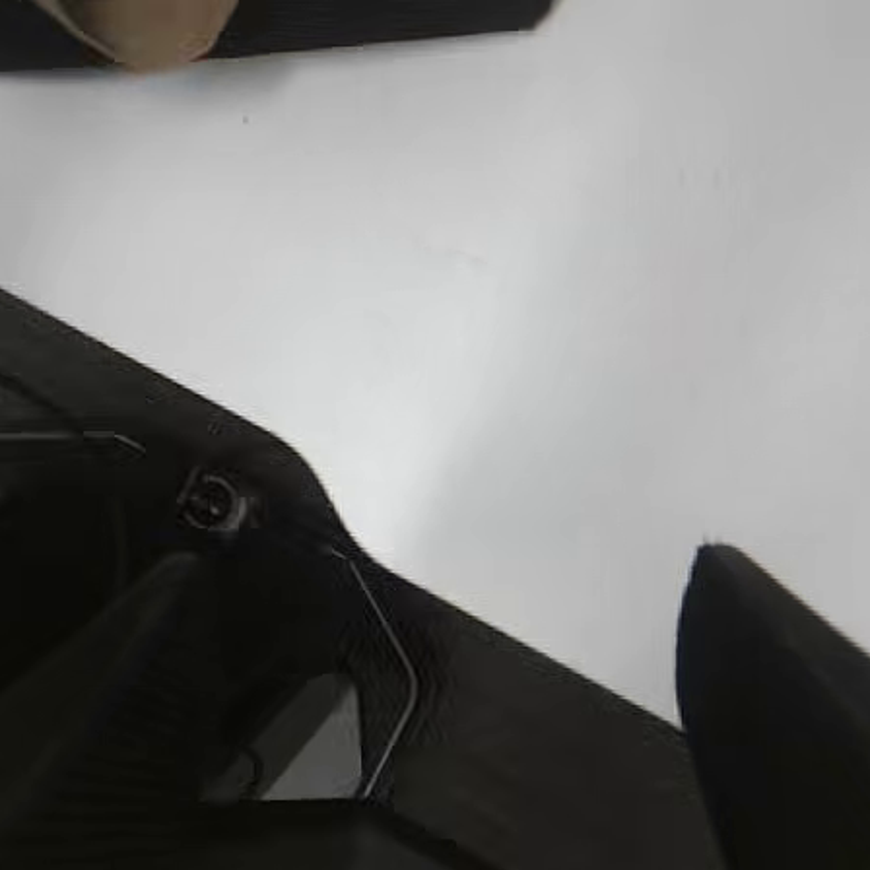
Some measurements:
State whether the tan handle at (x=138, y=33) appears left or right of the gripper. Tell me briefly.
=> Hmm, left.
How much farther forward along the gripper's pointing direction is the tan handle at (x=138, y=33) than the fingertips? A rough figure will do. Tell me briefly.
=> 23 cm from the fingertips.
